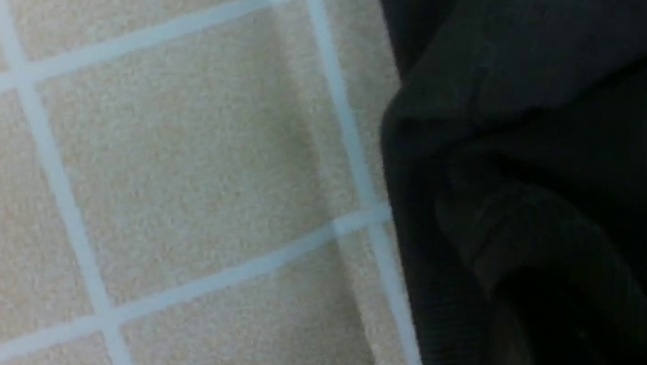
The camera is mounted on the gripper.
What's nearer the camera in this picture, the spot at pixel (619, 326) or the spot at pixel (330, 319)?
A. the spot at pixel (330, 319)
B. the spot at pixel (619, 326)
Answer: B. the spot at pixel (619, 326)
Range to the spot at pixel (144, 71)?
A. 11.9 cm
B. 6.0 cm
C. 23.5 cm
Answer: A. 11.9 cm
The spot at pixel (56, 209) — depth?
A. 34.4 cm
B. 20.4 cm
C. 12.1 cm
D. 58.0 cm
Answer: C. 12.1 cm
